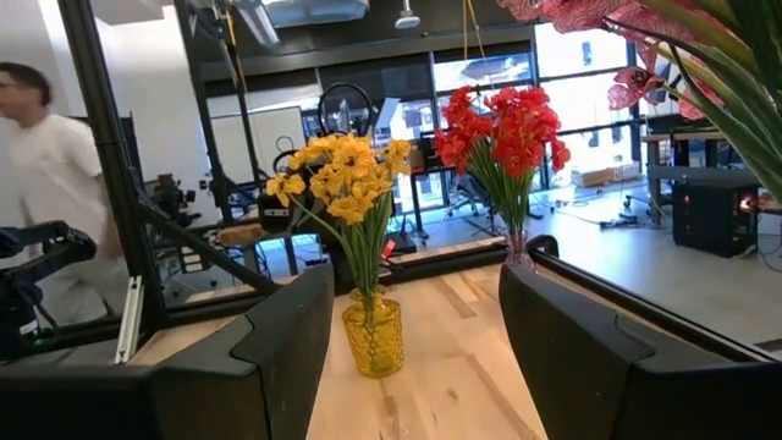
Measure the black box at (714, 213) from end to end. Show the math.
Real size ≈ 51.8 cm
Opposite edges: (714, 253), (715, 181)
Size in pixels = √((715 − 714)² + (253 − 181)²) = 72 px
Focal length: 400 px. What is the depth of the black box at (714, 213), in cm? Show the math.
Depth = focal length × real size / size in pixels = 400 × 51.8 / 72 = 287.8 cm
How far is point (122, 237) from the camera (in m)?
0.69
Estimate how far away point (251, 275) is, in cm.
73.3
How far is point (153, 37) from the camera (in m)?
3.77
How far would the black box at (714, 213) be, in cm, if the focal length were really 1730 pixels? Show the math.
Depth = focal length × real size / size in pixels = 1730 × 51.8 / 72 = 1244.6 cm
